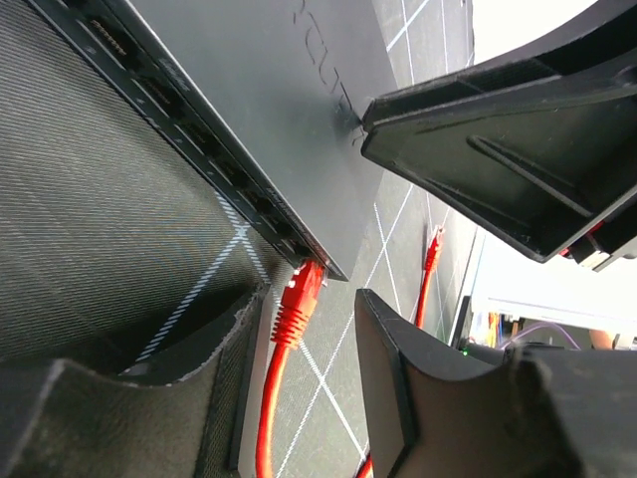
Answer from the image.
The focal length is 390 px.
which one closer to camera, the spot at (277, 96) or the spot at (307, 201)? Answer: The spot at (277, 96)
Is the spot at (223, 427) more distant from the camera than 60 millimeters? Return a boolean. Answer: True
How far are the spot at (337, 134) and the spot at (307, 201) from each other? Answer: 30 millimeters
